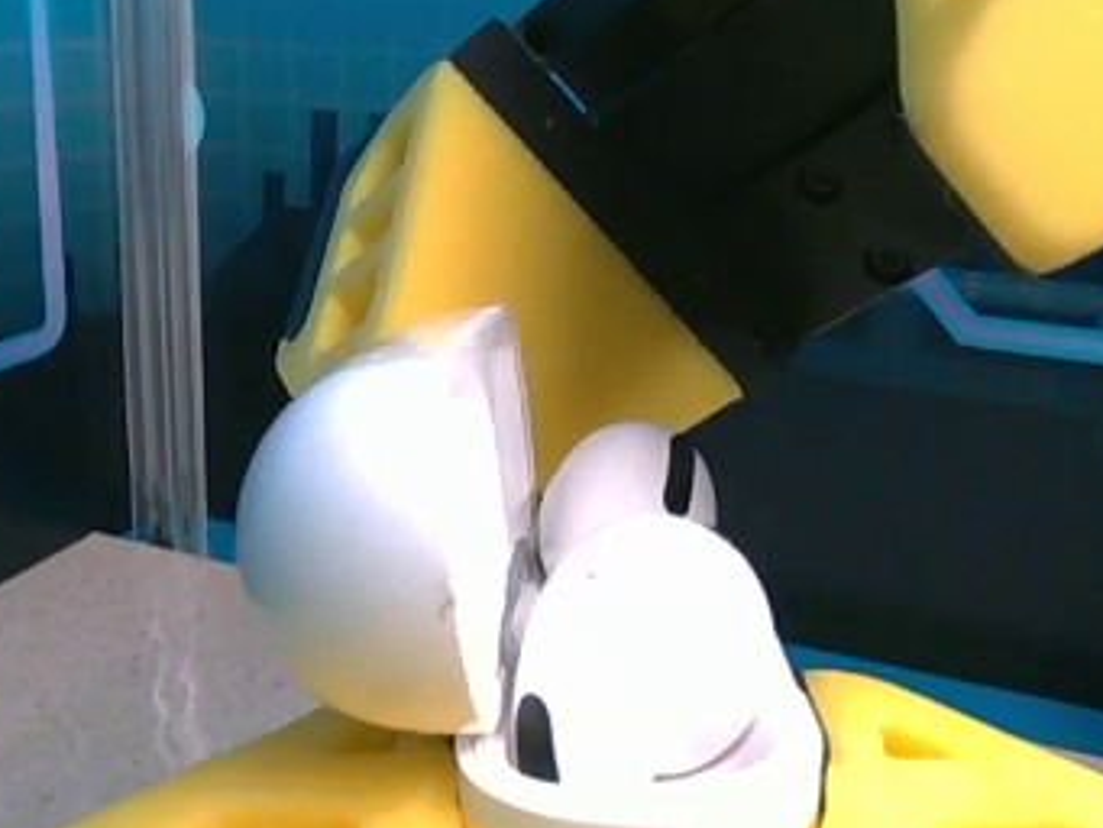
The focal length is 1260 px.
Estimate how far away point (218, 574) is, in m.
0.824
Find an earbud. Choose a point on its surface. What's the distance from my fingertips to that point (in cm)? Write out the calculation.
Where the fingertips would meet: pixel (641, 755), depth ≈ 9.3 cm
Earbud: pixel (648, 664), depth ≈ 7.0 cm
Forward = object depth - fingertip depth = 7.0 - 9.3 = -2.3 cm
Right of the fingertips ≈ 0.0 cm
Down from the fingertips ≈ -1.4 cm
Distance = √(forward² + right² + down²) = √((-2.3)² + 0.0² + (-1.4)²) = 2.7 cm
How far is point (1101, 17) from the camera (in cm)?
7.9
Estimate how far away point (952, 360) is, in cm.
72.0
